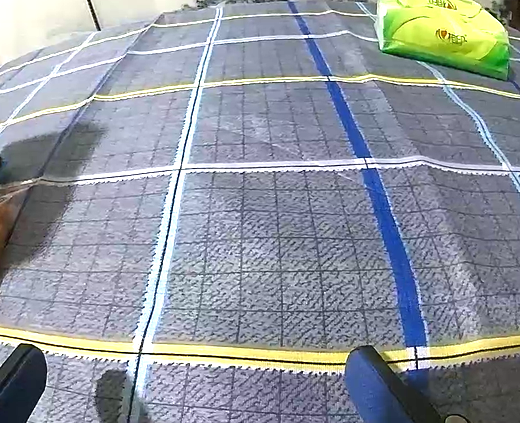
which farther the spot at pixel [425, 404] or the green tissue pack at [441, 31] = green tissue pack at [441, 31]
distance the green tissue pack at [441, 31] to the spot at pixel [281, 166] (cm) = 22.6
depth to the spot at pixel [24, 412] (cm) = 7.3
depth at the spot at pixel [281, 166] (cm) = 19.4
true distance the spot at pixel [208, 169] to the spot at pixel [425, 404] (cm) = 15.9
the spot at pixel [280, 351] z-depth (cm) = 12.2
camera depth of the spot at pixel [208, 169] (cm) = 19.6
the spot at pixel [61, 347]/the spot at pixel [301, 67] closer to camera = spot at pixel [61, 347]
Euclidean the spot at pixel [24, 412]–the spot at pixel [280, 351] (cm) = 8.9
